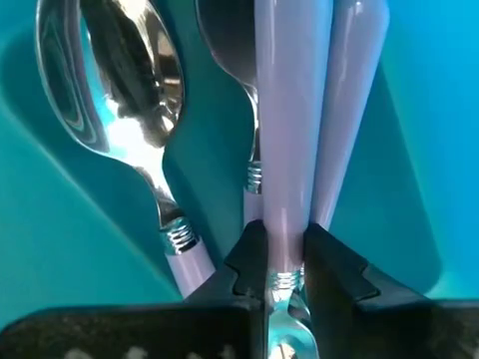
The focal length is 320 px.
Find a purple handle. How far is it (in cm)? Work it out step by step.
Position in the image: (192, 267)
Opposite edges: (173, 277), (210, 261)
Size in the image = sqrt((210 - 173)^2 + (277 - 261)^2) = 40 px
Physical size: about 1.5 cm
Distance from the camera = focal length * physical size / size in the image = 320 * 1.5 / 40 = 12.0 cm
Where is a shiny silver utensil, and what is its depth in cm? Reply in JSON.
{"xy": [232, 26], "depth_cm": 8.2}
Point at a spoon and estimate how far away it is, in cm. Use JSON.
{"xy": [114, 89], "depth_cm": 9.2}
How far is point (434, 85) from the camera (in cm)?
10.5
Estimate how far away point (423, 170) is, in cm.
11.9
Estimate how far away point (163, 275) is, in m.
0.133
